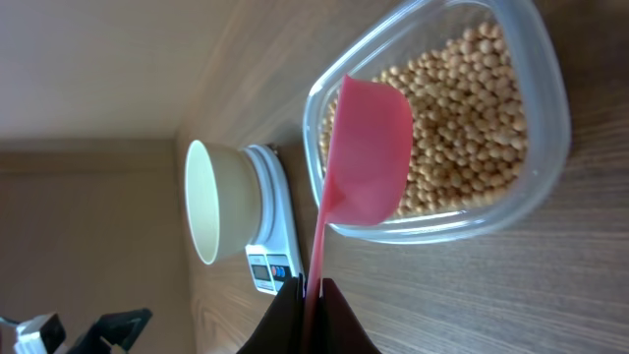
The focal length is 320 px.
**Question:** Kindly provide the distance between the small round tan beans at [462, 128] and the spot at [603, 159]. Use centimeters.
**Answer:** About 6.5cm

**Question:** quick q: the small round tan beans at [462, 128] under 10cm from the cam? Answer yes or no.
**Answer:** No

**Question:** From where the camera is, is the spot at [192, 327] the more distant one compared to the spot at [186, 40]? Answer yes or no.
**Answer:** Yes

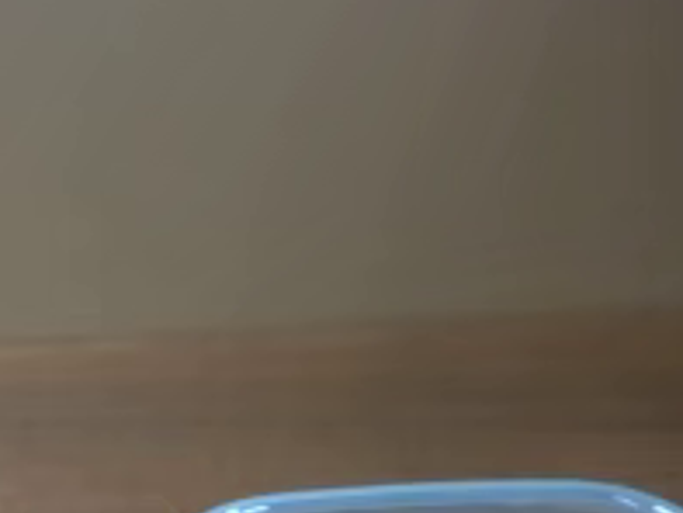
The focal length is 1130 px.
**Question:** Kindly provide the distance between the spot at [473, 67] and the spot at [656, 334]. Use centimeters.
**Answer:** About 17.2cm

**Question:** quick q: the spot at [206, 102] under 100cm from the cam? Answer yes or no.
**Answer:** Yes

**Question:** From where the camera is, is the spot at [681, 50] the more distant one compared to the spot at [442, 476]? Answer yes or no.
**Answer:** Yes

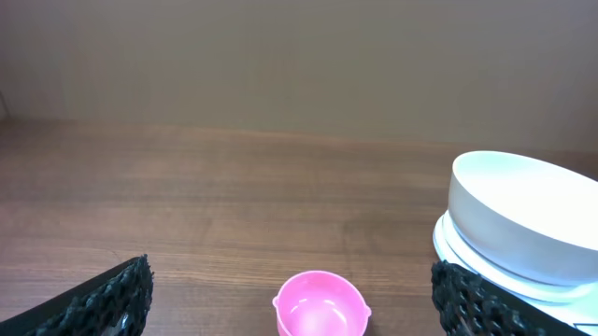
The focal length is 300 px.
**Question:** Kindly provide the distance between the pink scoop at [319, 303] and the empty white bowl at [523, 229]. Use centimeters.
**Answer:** About 18.2cm

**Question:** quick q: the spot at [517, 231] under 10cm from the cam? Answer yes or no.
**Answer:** No

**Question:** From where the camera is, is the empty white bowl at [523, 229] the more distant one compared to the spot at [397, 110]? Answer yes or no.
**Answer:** No

